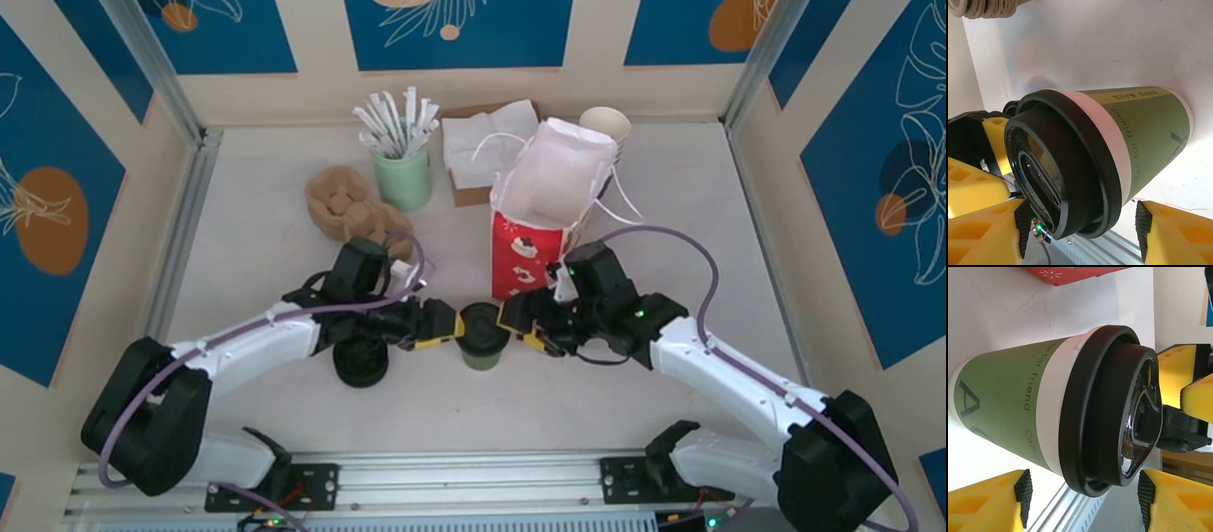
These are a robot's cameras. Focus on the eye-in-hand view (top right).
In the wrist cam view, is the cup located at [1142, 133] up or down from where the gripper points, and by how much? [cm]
Just 2.0 centimetres up.
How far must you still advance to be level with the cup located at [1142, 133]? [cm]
That'd be 3.4 centimetres.
